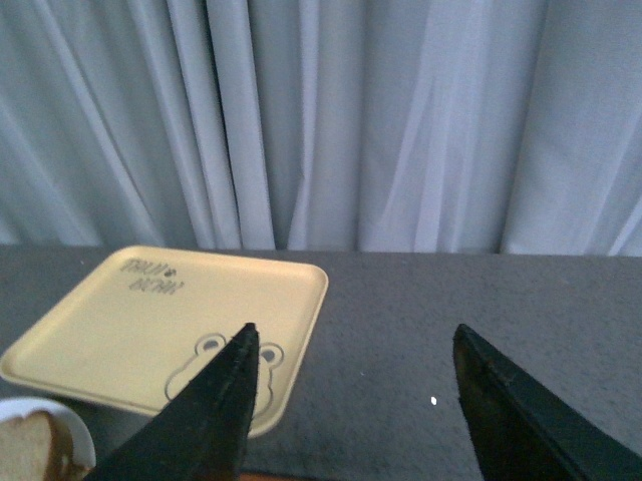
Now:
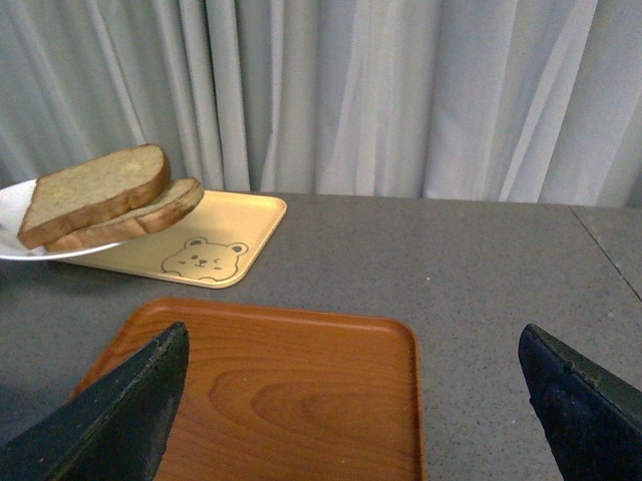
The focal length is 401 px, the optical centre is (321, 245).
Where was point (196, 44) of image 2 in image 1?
[196, 71]
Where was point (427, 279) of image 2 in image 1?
hidden
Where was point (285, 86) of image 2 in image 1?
[320, 121]
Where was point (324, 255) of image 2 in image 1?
[391, 362]
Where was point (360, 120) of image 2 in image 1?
[425, 163]
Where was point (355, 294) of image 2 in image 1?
[452, 441]
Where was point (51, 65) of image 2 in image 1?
[8, 106]
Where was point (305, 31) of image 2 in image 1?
[349, 45]
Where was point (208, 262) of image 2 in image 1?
hidden
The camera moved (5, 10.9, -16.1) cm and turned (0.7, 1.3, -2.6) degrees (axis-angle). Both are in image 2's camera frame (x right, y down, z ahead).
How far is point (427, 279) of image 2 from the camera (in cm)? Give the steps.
Same point in image 1: hidden, so can't triangulate
Depth ≈ 50.4 cm
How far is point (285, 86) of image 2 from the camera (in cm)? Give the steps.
Same point in image 1: (320, 121)
Lens distortion: small
Corrected for the turn = (320, 121) rotated by (-0.7, -1.3, 2.6) degrees = (316, 126)
Disparity in y = 126 - 86 = 40 px
Pixels from centre = 126 - 245 = -119 px
Depth = (focal length · move down - pixels from centre · move ahead) / disparity = (401 · 10.9 - (-119) · (-16.1)) / 40 = (4370.9 - 1915.9) / 40 = 2455 / 40 = 61.4 cm
